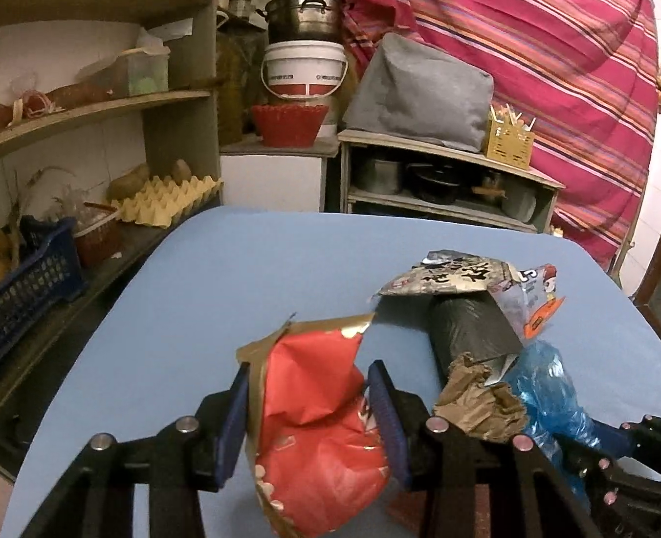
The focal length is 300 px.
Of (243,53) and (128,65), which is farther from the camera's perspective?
(243,53)

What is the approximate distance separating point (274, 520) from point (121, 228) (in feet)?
2.276

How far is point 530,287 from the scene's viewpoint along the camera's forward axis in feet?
0.706

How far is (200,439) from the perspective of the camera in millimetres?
65

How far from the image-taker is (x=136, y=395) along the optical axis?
171 mm

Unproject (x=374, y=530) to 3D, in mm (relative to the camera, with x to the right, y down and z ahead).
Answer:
(27, 136, 113)

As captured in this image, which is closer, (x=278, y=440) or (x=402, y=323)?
(x=278, y=440)

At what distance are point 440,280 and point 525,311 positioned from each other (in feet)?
0.269

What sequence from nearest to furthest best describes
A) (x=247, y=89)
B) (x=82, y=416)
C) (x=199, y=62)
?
1. (x=82, y=416)
2. (x=199, y=62)
3. (x=247, y=89)

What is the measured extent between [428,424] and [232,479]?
0.128m

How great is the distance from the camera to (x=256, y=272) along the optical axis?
1.005ft

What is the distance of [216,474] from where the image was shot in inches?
2.20

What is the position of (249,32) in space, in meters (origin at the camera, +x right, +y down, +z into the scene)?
(-0.289, -0.927, 0.869)

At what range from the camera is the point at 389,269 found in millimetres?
320

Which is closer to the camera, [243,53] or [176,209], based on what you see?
[176,209]

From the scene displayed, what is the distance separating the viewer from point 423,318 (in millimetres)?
260

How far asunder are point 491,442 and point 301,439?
6.5cm

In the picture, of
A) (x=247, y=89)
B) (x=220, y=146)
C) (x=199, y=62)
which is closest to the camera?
(x=199, y=62)

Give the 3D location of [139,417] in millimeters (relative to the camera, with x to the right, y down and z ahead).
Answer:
(-130, 100, 157)

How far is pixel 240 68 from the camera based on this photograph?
88.0 centimetres

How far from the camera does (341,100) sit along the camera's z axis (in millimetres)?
1004

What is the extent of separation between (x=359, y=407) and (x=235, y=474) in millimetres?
97

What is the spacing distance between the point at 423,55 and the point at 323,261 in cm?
87.7
